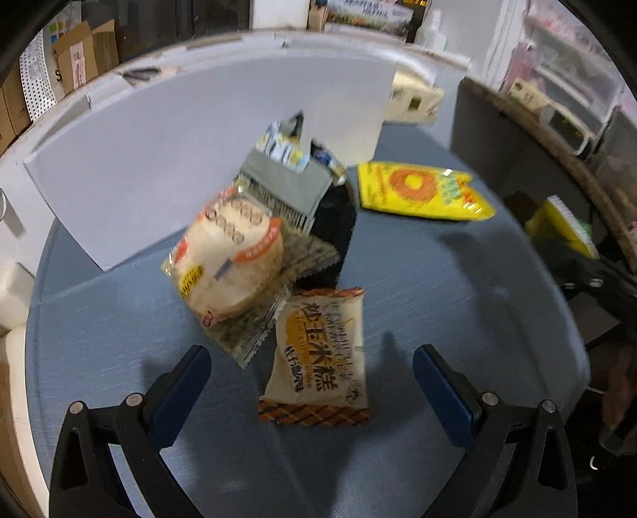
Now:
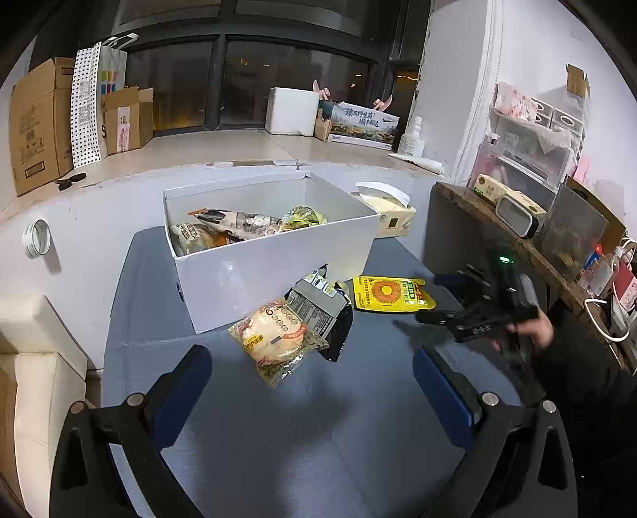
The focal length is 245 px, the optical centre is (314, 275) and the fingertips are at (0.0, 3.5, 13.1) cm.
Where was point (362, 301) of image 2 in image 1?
[373, 196]
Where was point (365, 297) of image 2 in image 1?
[378, 191]
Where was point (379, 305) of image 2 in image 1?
[402, 204]
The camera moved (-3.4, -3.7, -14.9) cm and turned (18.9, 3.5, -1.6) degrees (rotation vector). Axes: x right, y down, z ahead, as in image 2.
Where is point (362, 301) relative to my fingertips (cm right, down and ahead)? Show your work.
Same point in image 1: (373, 196)
Lens distortion: too large to triangulate
Estimated depth ≈ 36.4 cm
Right of the camera ≈ 7.3 cm
Down from the camera ≈ 3.8 cm
Offset = (right, down, depth) - fingertips = (7.3, 3.8, 36.4) - (0.0, 3.5, 13.1) = (7.3, 0.3, 23.3) cm
Between the fingers? no
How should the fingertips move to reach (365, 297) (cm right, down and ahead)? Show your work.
Same point in image 1: (378, 191)
Lens distortion: too large to triangulate
Estimated depth ≈ 36.9 cm
Right of the camera = (x - centre x) · depth / focal length = (365 - 314) · 36.9 / 245 = 7.7 cm
Down from the camera = (y - centre y) · depth / focal length = (297 - 275) · 36.9 / 245 = 3.3 cm
Offset = (right, down, depth) - fingertips = (7.7, 3.3, 36.9) - (0.0, 3.5, 13.1) = (7.7, -0.2, 23.8) cm
Between the fingers? no
